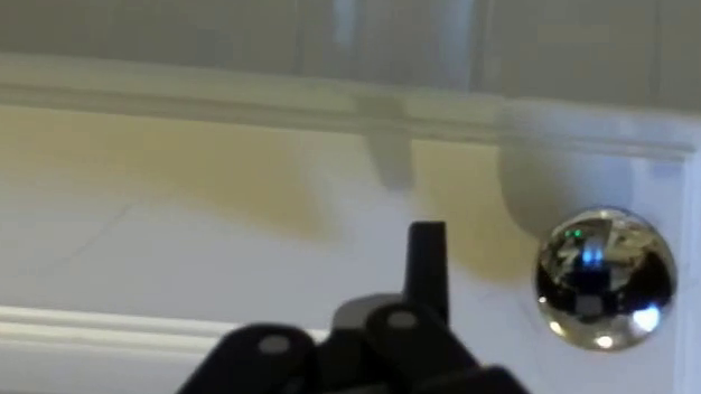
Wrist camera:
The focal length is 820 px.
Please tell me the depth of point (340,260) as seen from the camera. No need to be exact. Point (340,260) has a depth from the camera of 20 cm.
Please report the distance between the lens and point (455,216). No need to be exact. The z-distance from the camera to point (455,216) is 20 cm.
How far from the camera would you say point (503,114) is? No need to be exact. The distance from the camera to point (503,114) comes out to 20 cm.
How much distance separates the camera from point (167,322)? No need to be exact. The range from the camera to point (167,322) is 21 cm.
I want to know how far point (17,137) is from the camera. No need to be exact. From the lens, point (17,137) is about 21 cm away.
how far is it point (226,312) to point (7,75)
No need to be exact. Point (7,75) lies at a distance from point (226,312) of about 8 cm.
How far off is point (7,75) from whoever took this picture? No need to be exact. The range from the camera to point (7,75) is 21 cm.
